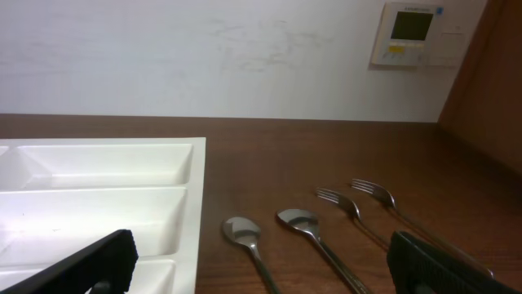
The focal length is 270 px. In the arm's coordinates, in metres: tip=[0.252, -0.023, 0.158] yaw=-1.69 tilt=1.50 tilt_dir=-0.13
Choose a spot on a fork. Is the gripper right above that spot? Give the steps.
Fork: at (379, 193)
Spot straight below the gripper: below the picture
Error right in the picture ≈ 0.196 m
Error up in the picture ≈ 0.251 m
Picture right, in the arm's axes = (cos(yaw), sin(yaw)) = (cos(-1.69), sin(-1.69)) = (-0.119, -0.993)
Picture up, in the arm's axes = (-sin(yaw), cos(yaw)) = (0.993, -0.119)
Move = error right * picture right + error up * picture up = 0.196 * (-0.119, -0.993) + 0.251 * (0.993, -0.119) = (0.226, -0.224) m
Goal = tip + move = (0.252, -0.023) + (0.226, -0.224) = (0.478, -0.247) m
Length of the move = sqrt(0.226^2 + (-0.224)^2) = 0.318 m
Lined up (within 0.02 m)? 0.318 >= 0.02, so no
